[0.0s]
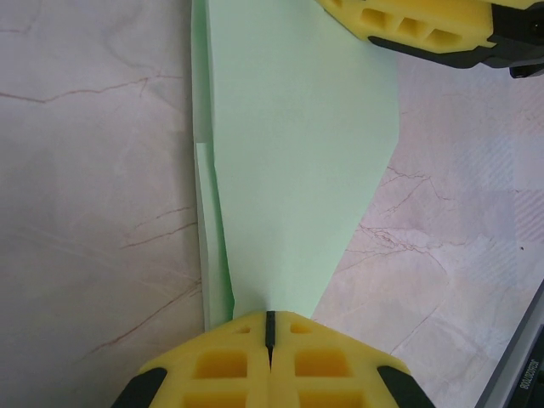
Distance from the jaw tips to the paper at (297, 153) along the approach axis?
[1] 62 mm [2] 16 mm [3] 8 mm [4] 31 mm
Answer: 4
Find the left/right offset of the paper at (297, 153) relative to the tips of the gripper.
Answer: 9 mm to the right
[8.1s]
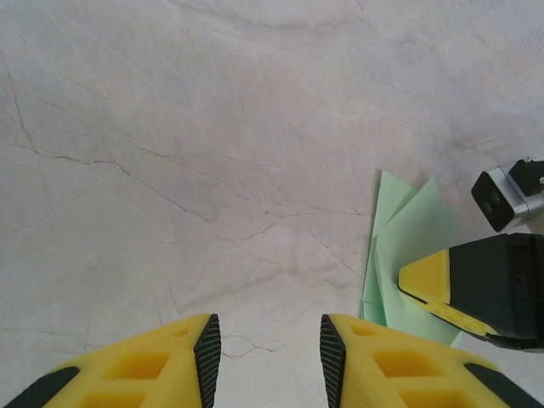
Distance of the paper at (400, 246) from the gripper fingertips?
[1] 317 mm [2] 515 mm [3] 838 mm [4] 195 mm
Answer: 4
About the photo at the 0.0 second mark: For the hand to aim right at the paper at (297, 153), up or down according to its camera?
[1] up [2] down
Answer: 1
